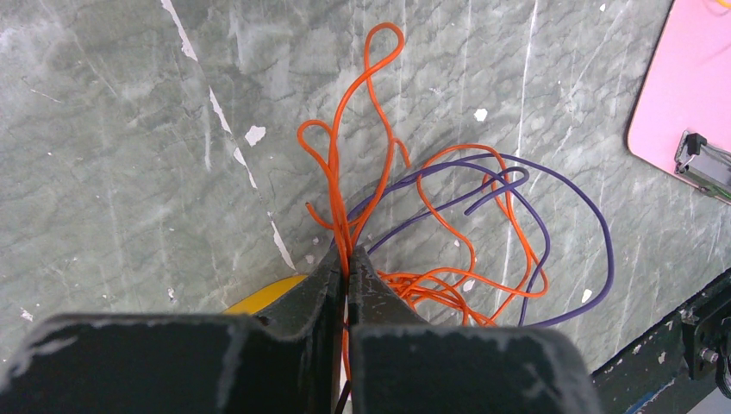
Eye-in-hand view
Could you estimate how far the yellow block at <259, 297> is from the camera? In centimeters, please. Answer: 15.9cm
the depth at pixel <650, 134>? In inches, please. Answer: 9.5in
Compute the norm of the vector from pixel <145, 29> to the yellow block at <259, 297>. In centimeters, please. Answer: 11.0cm
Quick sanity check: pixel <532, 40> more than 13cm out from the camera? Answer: Yes
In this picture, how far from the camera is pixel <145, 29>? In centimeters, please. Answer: 12.8cm
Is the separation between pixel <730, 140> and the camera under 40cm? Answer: Yes
